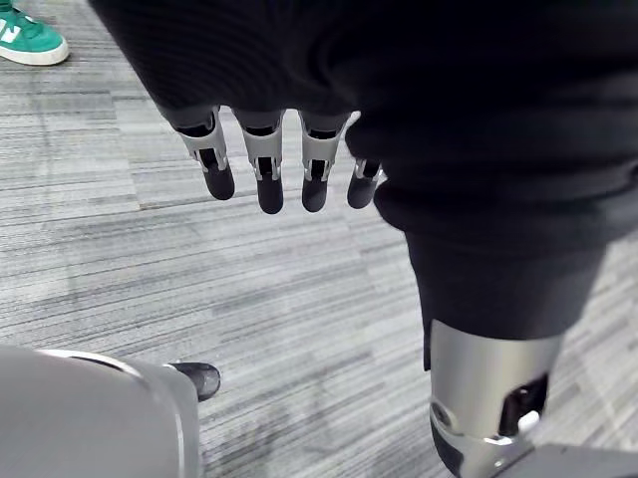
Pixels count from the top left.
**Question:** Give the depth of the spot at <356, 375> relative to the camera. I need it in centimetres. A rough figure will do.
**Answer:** ~67 cm.

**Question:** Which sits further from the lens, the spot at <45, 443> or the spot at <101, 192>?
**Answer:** The spot at <101, 192>.

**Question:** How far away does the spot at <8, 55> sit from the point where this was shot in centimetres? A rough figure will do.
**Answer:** ~65 cm.

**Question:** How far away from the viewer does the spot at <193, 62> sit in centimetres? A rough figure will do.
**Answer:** ~7 cm.

